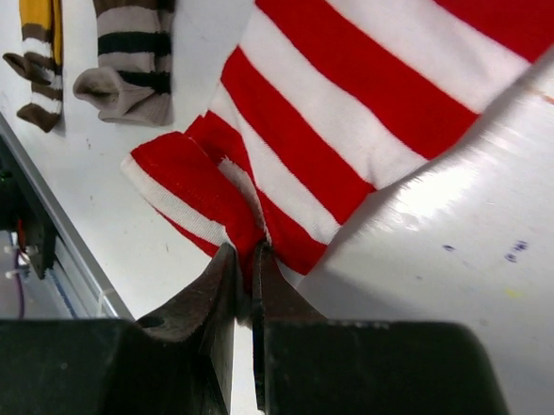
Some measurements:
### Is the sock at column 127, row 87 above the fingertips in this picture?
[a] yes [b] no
a

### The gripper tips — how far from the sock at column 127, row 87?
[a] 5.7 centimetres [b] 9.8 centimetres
b

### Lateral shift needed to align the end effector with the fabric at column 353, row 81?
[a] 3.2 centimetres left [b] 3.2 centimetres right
b

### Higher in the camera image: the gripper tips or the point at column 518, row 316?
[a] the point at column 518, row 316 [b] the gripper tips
b

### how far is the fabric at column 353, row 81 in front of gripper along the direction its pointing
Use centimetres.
1.4 centimetres.

